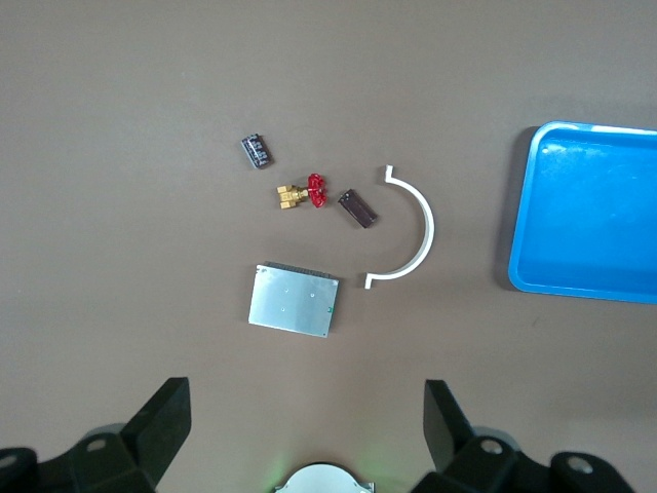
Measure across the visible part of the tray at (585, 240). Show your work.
Physical size ≈ 26.2 cm
Edges: (581, 295), (597, 126)
Size in the image = √((597 − 581)² + (295 − 126)²) = 170 px
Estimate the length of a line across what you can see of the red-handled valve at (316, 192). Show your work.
Physical size ≈ 5.1 cm
Edges: (313, 173), (319, 207)
Size in the image = √((319 − 313)² + (207 − 173)²) = 35 px
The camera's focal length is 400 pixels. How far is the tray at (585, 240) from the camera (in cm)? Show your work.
Depth = focal length × physical size ÷ size in the image = 400 × 26.2 ÷ 170 = 61.6 cm
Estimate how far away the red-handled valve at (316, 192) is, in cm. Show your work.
Depth = focal length × physical size ÷ size in the image = 400 × 5.1 ÷ 35 = 58.3 cm
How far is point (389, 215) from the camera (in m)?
0.645
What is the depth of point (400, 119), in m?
0.617
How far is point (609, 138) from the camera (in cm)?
59.9
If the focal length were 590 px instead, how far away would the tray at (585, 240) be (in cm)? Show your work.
Depth = focal length × physical size ÷ size in the image = 590 × 26.2 ÷ 170 = 90.9 cm
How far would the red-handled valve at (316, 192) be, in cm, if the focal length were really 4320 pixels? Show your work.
Depth = focal length × physical size ÷ size in the image = 4320 × 5.1 ÷ 35 = 629.5 cm
